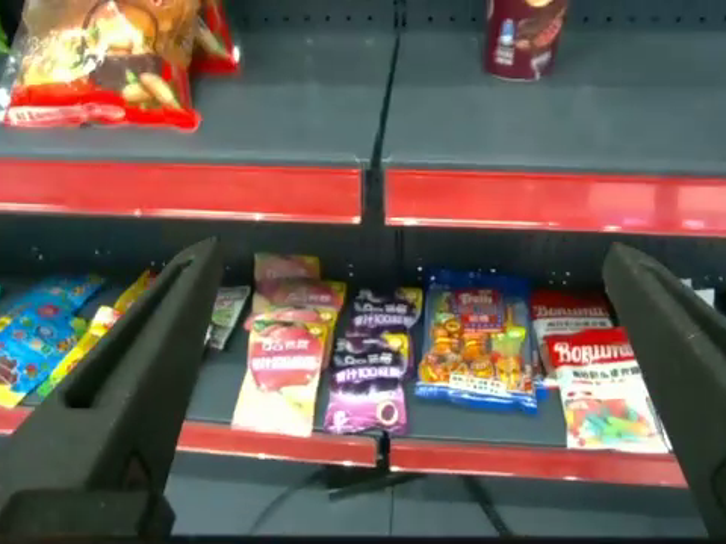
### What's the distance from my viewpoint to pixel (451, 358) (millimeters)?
Its depth is about 666 mm.

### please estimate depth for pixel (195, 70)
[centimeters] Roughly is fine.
51 cm.

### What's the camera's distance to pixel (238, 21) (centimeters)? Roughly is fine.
Looks like 59 cm.

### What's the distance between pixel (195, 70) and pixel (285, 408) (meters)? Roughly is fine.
About 0.42 m, straight-line.

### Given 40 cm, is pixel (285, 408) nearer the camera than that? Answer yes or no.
No

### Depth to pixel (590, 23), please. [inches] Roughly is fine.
Around 21 in.

